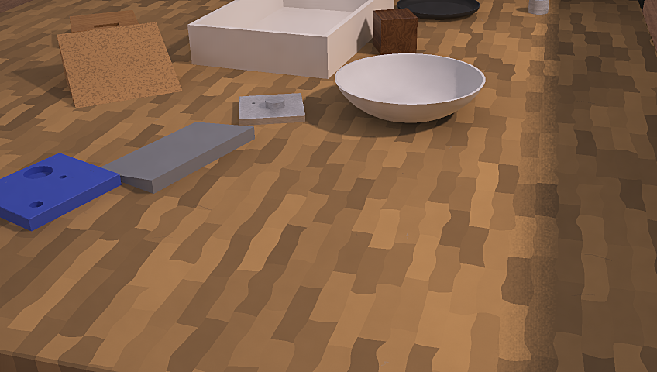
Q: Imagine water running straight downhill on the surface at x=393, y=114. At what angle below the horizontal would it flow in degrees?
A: 48
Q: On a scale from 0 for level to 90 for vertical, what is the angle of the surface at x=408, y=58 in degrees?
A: 60
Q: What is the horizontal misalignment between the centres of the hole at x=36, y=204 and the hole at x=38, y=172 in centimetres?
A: 7
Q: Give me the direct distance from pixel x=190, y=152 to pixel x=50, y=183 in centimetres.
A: 15
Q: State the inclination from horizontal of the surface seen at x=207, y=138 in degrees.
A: 9
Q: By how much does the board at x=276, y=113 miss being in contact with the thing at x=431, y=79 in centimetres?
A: 5
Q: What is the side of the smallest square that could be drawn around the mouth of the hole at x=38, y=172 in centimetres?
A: 3
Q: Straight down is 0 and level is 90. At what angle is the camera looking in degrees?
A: 62
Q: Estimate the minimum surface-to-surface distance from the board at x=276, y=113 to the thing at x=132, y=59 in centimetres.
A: 10
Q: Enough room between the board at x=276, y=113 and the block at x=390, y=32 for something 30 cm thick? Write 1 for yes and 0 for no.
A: 0
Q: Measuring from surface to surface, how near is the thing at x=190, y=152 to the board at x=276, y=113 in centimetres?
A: 2
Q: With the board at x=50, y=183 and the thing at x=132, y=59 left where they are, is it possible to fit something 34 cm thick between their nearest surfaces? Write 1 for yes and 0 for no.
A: 0
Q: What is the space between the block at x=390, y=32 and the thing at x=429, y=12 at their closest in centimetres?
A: 12
